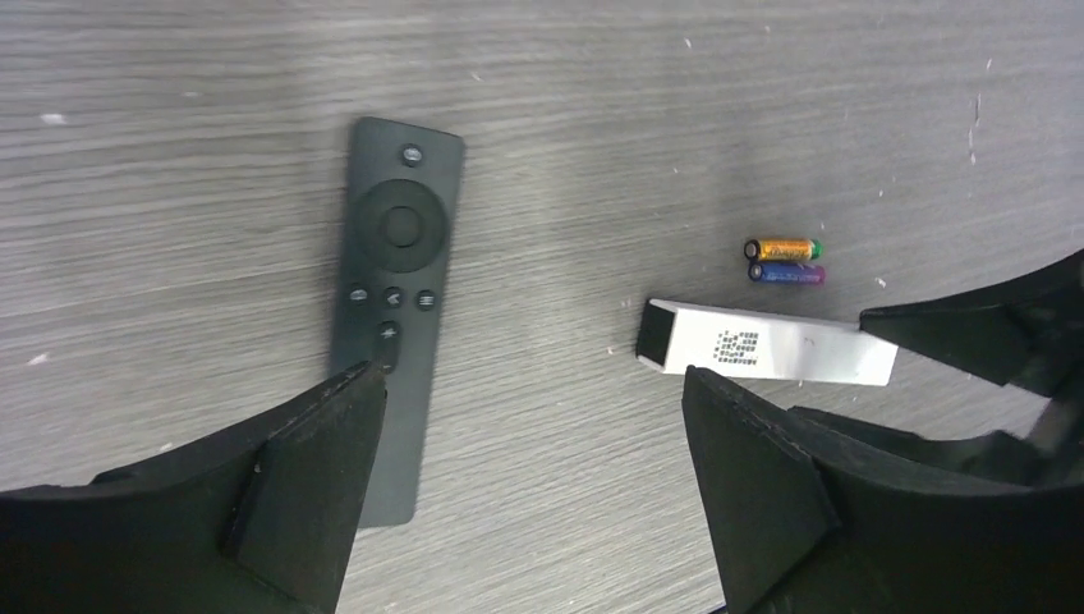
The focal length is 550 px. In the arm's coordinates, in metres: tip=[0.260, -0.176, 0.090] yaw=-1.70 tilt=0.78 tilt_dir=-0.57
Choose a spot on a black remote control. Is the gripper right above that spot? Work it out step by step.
Black remote control: pixel (389, 307)
Going straight down, the gripper lands at: (454, 321)
Gap right in the picture ≈ -0.027 m
Gap up in the picture ≈ 0.010 m
Picture right, in the arm's axes = (cos(yaw), sin(yaw)) = (cos(-1.70), sin(-1.70)) = (-0.129, -0.992)
Picture up, in the arm's axes = (-sin(yaw), cos(yaw)) = (0.992, -0.129)
Move = gap right · picture right + gap up · picture up = -0.027 · (-0.129, -0.992) + 0.010 · (0.992, -0.129) = (0.013, 0.025) m
New position = tip + move = (0.260, -0.176) + (0.013, 0.025) = (0.273, -0.151) m
Length of the move = √(0.013² + 0.025²) = 0.028 m
Lined up (within 0.02 m)? 0.028 ≥ 0.02, so no
